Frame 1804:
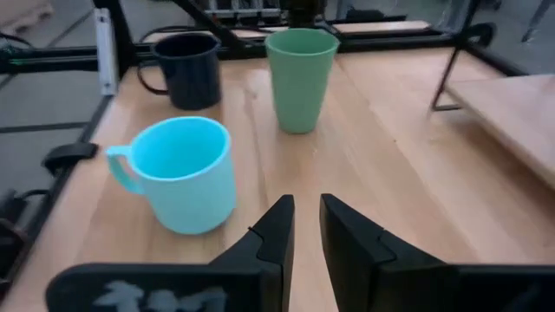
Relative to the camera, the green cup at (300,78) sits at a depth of 12.9in.
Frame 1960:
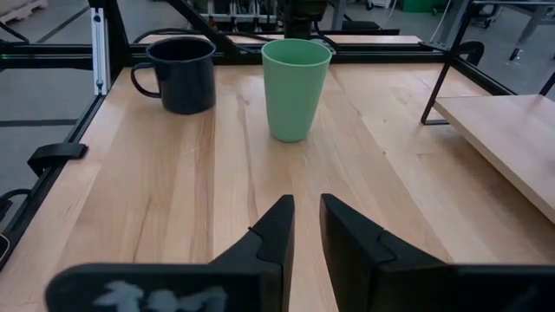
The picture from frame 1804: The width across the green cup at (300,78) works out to 2.8in.
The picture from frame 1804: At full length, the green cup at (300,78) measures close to 5.2in.
